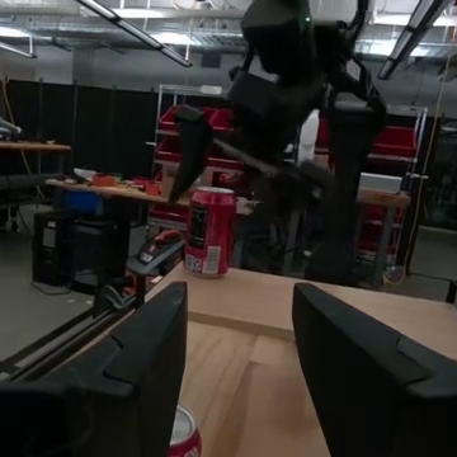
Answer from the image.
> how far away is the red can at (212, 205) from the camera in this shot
22 in
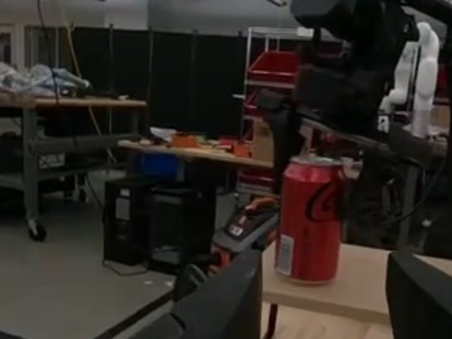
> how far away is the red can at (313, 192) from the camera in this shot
19 in
